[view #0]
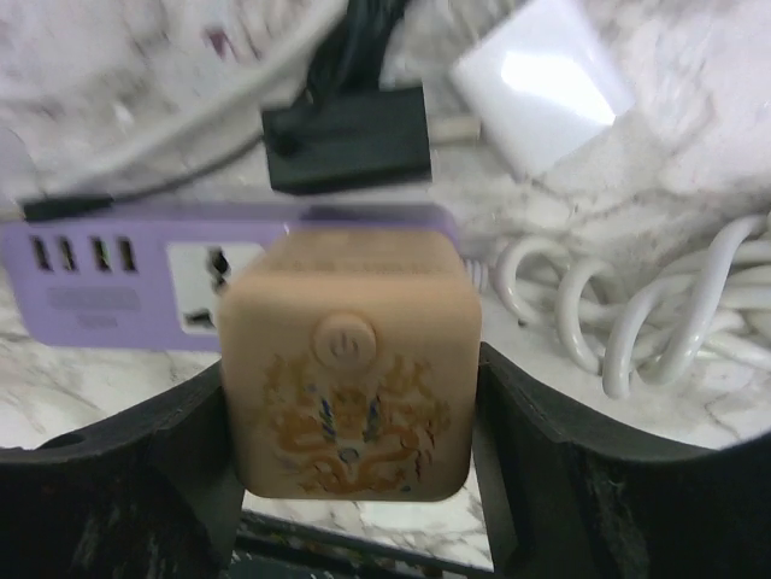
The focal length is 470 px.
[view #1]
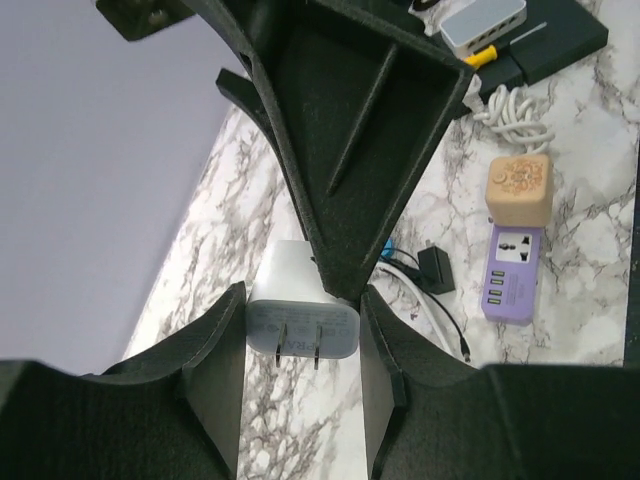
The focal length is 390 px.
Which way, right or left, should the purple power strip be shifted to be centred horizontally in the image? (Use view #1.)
left

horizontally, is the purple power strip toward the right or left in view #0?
left

